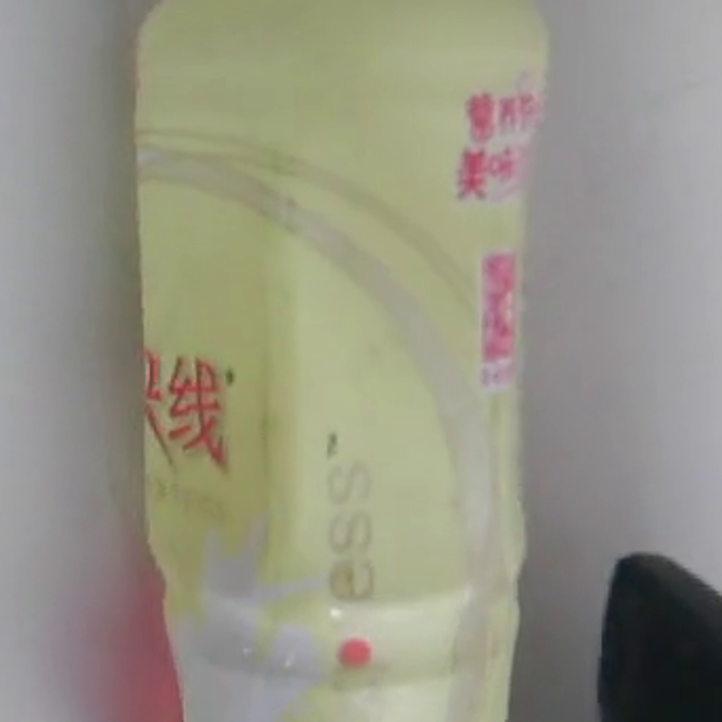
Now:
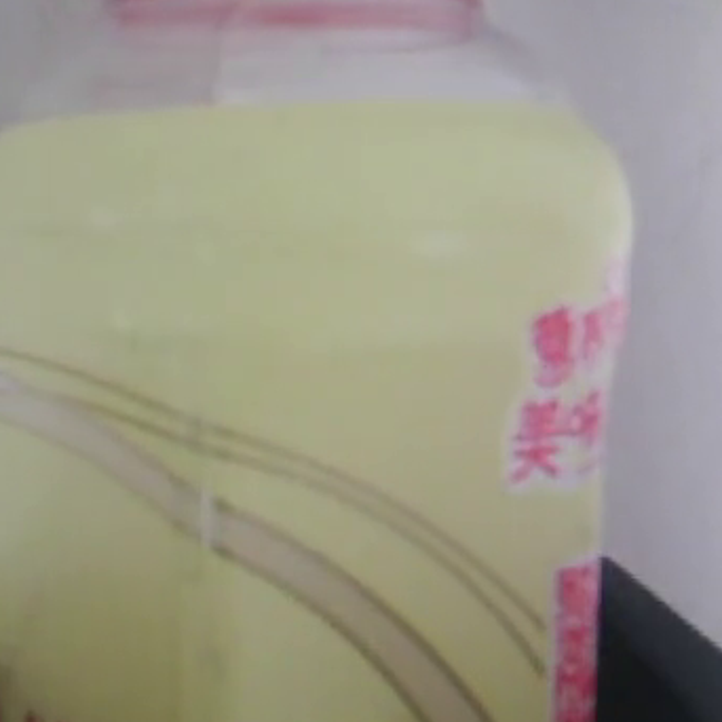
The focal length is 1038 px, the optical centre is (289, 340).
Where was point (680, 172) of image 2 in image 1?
[645, 100]
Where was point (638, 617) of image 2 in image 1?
on the gripper
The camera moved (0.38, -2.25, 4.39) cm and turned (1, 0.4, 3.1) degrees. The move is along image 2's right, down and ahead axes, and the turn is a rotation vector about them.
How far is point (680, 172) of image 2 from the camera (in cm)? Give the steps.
In image 1: (645, 100)
Lens distortion: small
Corrected for the turn = (645, 100) rotated by (-1, -0.4, -3.1) degrees = (623, 101)
Shift in y = 101 − 172 = -71 px
Pixels from centre = 101 − 340 = -239 px
Depth = (focal length × move down − pixels from centre × move ahead) / shift = (1038 × (-2.25) − (-239) × 4.39) / (-71) = (-2335.5 − (-1049.21)) / (-71) = -1286.29 / (-71) = 18.1 cm
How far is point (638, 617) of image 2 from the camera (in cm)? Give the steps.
In image 1: it moves with the camera, so can't triangulate
Depth ≈ 10.0 cm
